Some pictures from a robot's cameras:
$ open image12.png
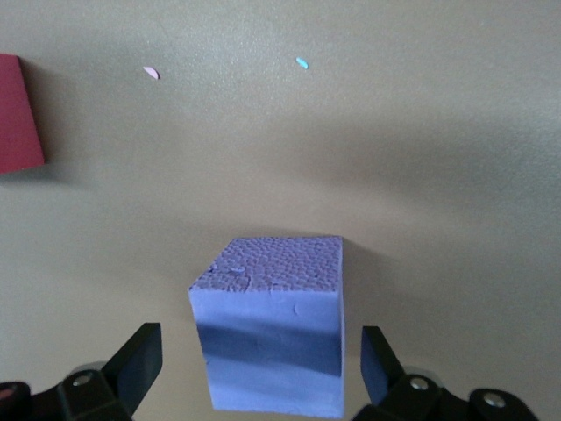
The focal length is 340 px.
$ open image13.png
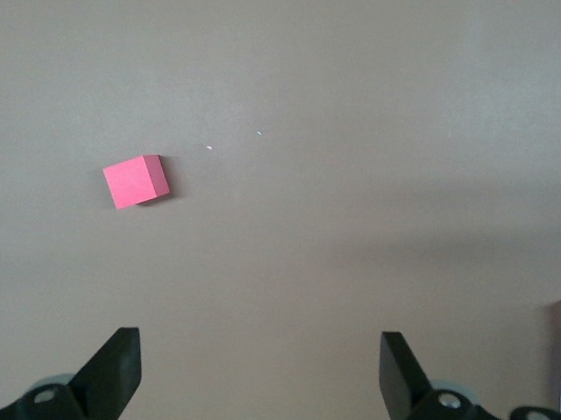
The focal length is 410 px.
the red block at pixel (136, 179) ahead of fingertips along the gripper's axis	39.9 cm
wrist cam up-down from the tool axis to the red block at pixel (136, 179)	up 5.3 cm
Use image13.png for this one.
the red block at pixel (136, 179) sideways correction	left 19.6 cm
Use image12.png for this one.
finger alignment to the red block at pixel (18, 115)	left 13.2 cm and up 11.4 cm
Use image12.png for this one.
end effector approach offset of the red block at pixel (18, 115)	2.7 cm
